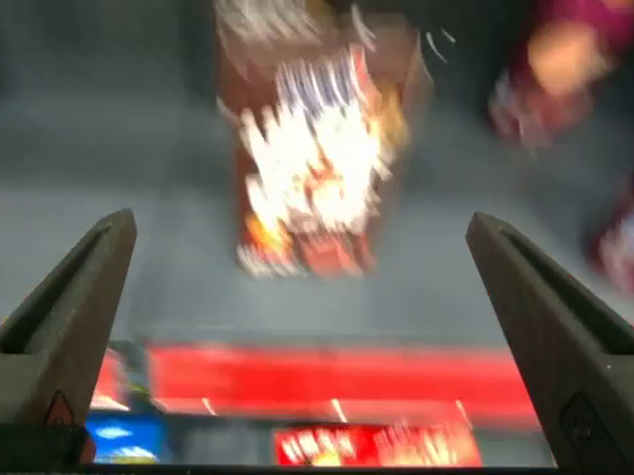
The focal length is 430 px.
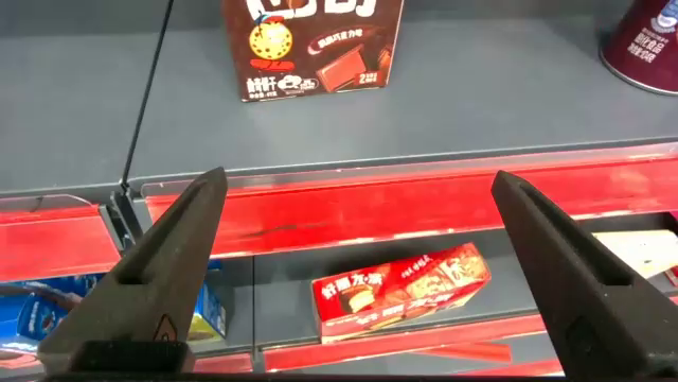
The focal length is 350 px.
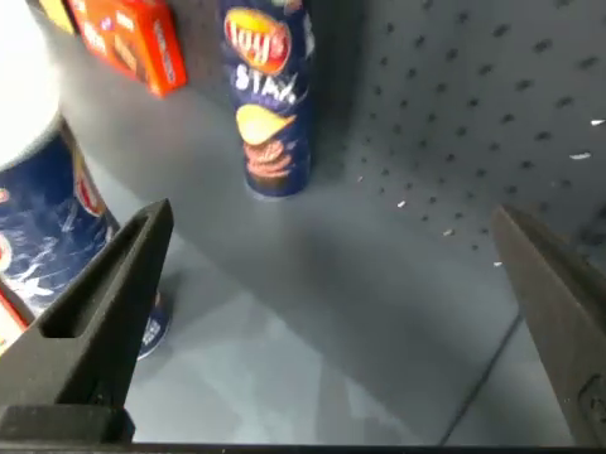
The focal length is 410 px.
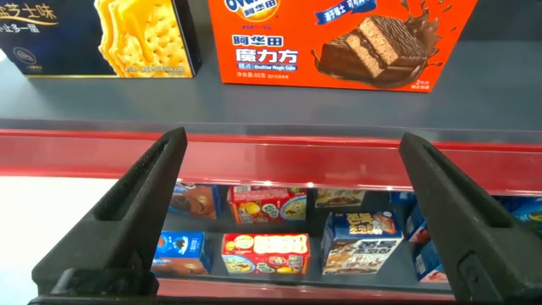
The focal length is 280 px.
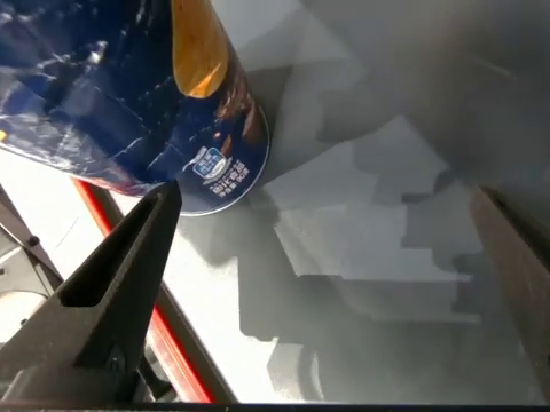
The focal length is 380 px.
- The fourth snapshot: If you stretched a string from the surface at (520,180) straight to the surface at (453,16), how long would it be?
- Approx. 13.3 cm
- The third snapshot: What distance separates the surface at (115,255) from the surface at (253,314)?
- Approx. 26.1 cm
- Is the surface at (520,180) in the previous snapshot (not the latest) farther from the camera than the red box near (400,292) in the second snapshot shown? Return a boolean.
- False
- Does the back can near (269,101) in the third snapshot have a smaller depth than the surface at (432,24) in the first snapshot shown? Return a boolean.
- True
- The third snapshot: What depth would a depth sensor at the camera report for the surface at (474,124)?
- Approx. 29.2 cm
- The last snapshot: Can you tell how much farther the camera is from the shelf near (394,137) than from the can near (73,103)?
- Approx. 9.9 cm
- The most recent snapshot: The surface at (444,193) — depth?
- Approx. 16.7 cm
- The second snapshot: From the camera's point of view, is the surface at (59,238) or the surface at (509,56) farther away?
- The surface at (509,56)
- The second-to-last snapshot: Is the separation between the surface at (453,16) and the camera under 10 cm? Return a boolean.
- False
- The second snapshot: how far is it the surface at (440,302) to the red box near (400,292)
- Approx. 8.3 cm
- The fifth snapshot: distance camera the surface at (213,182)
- Approx. 14.9 cm
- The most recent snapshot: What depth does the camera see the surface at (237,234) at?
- Approx. 18.2 cm
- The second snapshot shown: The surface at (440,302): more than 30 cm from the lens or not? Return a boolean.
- True
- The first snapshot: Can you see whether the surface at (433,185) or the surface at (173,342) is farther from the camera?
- The surface at (433,185)
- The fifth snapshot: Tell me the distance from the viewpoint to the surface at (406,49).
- Approx. 18.4 cm
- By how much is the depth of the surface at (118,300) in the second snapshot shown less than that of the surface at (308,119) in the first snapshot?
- 16.1 cm
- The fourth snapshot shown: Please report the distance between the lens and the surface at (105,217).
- Approx. 8.1 cm
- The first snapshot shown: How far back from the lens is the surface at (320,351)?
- Approx. 26.7 cm
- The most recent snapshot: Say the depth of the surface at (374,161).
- Approx. 17.7 cm
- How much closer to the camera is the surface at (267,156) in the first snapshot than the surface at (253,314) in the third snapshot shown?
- 11.0 cm
